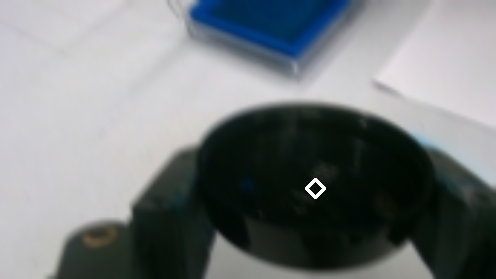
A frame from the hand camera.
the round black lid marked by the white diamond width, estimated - 2.3in
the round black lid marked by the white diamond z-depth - 4.1in
